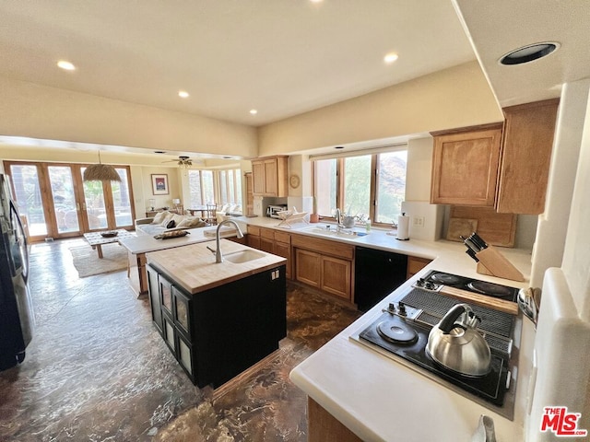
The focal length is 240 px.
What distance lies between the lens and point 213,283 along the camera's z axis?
5.58 feet

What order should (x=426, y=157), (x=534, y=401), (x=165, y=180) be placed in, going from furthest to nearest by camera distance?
1. (x=165, y=180)
2. (x=426, y=157)
3. (x=534, y=401)

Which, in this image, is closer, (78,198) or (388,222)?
(388,222)

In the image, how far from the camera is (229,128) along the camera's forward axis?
3947mm

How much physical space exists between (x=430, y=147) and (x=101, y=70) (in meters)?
3.31

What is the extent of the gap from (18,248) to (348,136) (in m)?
3.60

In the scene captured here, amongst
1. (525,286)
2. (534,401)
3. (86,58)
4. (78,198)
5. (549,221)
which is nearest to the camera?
(534,401)

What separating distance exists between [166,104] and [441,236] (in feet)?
12.3

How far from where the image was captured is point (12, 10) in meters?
1.40

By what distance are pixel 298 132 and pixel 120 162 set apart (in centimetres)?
660

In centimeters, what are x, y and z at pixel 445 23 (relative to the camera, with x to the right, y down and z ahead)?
(98, -129, 155)

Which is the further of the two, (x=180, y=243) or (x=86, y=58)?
(x=180, y=243)

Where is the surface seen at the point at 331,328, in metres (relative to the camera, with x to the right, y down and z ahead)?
(0.40, 1.17, 2.59)

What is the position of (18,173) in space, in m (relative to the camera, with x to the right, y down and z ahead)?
(-7.09, -1.22, 6.11)

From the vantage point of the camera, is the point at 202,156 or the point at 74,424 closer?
the point at 74,424

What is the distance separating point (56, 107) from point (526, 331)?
13.7ft

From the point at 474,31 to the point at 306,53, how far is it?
4.73 ft

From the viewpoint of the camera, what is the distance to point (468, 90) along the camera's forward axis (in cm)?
209

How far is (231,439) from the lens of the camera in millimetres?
1486

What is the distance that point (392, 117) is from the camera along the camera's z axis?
8.50 ft

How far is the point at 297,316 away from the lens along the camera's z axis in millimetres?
2828

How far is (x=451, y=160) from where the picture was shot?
2176 mm

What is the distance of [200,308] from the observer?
169cm
